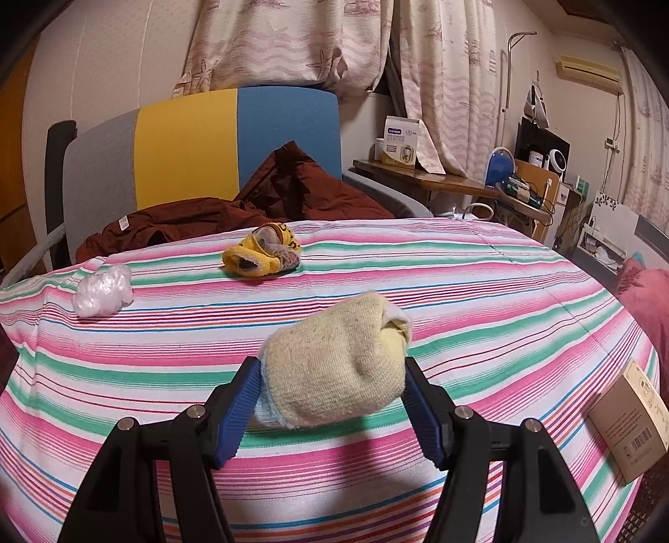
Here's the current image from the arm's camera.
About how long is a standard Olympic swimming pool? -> An Olympic swimming pool is 50 metres long.
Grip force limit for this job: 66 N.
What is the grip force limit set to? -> 66 N
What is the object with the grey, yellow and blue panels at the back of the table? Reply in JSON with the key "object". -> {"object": "chair"}
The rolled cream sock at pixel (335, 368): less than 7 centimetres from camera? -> no
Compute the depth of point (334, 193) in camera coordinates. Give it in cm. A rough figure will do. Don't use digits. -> sixty-six centimetres
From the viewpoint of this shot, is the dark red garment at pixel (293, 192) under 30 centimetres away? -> no
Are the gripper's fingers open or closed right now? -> Open, with fingers apart
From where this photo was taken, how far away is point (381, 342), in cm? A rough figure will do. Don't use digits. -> ten centimetres
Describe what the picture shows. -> A robot gripper reaches over a table with a striped cloth, with a cream-coloured fabric bundle between its fingers and a few other small items around, in a room with patterned curtains.
